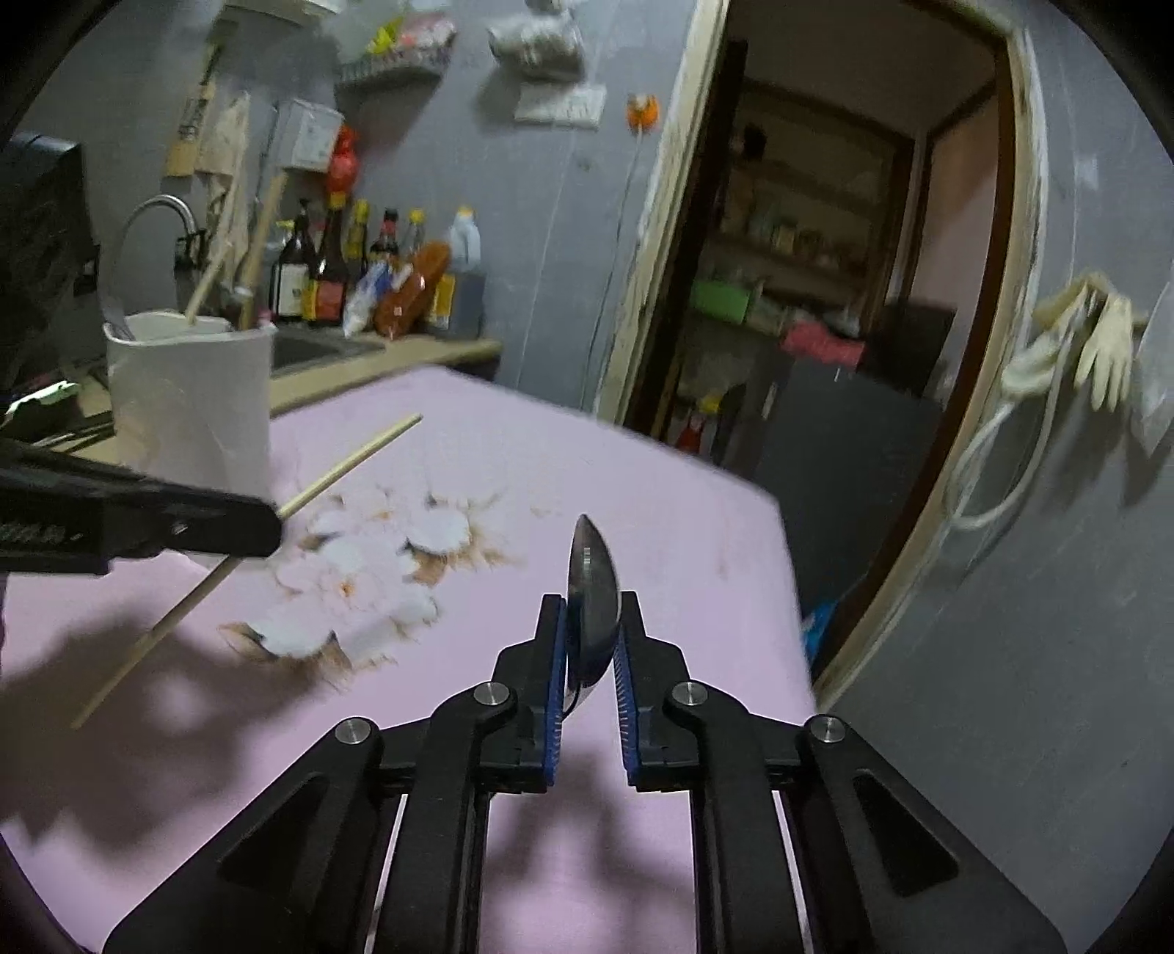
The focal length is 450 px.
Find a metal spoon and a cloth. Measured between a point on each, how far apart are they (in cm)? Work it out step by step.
Metal spoon: pixel (593, 591), depth ≈ 9.9 cm
Cloth: pixel (588, 866), depth ≈ 11.8 cm
Gap in the image plane ≈ 11.0 cm
Depth gap = 11.8 - 9.9 = 1.9 cm
Distance = √(gap in the image plane² + depth gap²) = √(11.0² + 1.9²) = 11.2 cm
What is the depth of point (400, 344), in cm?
69.0
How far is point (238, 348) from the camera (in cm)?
15.5
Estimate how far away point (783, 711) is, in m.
0.199
